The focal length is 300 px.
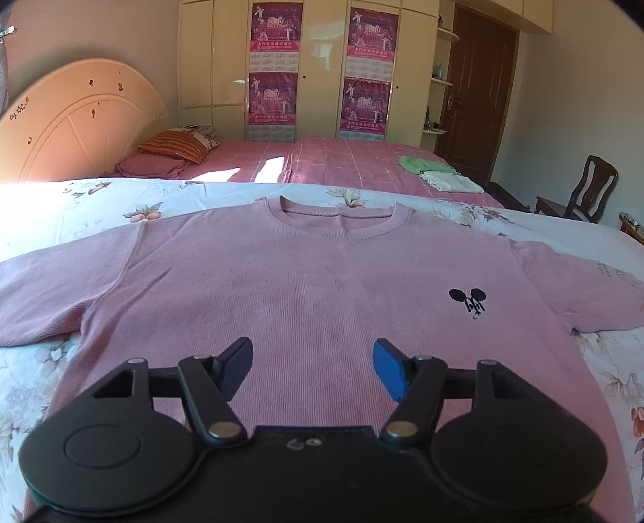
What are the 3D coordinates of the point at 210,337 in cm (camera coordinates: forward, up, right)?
(22.5, -5.0, -8.2)

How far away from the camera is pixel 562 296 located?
29.1 centimetres

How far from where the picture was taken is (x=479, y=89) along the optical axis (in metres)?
2.30

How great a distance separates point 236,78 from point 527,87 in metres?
2.86

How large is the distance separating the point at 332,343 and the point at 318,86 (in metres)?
2.33

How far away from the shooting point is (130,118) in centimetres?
129.8

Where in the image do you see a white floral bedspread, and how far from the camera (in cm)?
(101, 201), 39.9 cm

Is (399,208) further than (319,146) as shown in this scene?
No

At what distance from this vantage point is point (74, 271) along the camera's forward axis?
270 mm

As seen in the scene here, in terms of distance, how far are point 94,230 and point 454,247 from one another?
1.611ft

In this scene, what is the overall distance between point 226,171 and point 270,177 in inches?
9.38

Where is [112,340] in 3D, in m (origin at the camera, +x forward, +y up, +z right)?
(0.207, -0.056, -0.170)

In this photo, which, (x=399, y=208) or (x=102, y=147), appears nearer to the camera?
(x=399, y=208)

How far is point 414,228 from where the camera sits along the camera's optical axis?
38.1 centimetres

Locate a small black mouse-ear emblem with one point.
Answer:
(469,302)

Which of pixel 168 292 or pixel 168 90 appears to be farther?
pixel 168 90

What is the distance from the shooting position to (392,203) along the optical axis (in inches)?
17.22

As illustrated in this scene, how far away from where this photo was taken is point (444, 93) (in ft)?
7.68

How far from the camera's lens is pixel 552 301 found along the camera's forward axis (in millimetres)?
282

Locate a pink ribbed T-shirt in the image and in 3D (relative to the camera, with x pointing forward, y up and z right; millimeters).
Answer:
(306,282), at (287, -8, -7)
